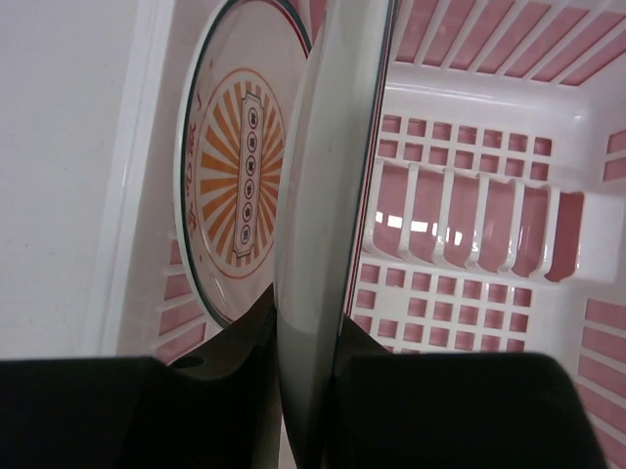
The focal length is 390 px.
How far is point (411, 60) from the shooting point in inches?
10.95

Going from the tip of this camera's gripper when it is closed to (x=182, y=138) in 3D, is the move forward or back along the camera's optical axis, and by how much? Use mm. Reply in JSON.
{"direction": "back", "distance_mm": 19}

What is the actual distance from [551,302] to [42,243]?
419 mm

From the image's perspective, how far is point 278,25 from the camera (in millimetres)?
202

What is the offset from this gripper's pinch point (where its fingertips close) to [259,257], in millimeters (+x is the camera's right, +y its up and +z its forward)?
(-28, 7, 85)

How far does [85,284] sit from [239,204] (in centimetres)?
20.7

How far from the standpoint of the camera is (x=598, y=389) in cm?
25.3

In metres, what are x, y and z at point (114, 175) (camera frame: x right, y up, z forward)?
(-0.091, 0.028, 0.174)

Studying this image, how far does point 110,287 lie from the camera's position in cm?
17.3

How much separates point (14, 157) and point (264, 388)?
367 millimetres

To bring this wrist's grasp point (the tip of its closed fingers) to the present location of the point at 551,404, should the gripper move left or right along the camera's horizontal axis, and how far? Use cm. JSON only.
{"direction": "right", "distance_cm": 2.4}

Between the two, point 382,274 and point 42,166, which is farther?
point 42,166

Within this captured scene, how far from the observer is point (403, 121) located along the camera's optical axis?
0.993ft

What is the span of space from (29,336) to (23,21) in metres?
0.274

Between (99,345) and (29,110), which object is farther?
(29,110)

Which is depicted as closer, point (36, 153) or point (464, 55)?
point (464, 55)

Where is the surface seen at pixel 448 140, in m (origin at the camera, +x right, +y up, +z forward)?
(0.105, 0.076, 0.301)

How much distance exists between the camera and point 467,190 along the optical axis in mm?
254

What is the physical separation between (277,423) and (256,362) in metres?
0.041

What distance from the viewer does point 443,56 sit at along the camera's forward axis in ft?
0.880

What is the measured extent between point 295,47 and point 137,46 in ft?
0.299

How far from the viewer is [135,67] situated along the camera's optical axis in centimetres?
17.5

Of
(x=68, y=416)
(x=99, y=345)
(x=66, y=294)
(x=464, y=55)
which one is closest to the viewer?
(x=68, y=416)

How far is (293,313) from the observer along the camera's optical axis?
0.275 ft

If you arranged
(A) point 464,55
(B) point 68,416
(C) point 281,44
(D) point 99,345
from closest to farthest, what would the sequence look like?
1. (B) point 68,416
2. (D) point 99,345
3. (C) point 281,44
4. (A) point 464,55

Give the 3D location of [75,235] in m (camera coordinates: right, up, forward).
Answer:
(-0.205, 0.001, 0.328)

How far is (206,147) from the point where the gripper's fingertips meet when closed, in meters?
0.074
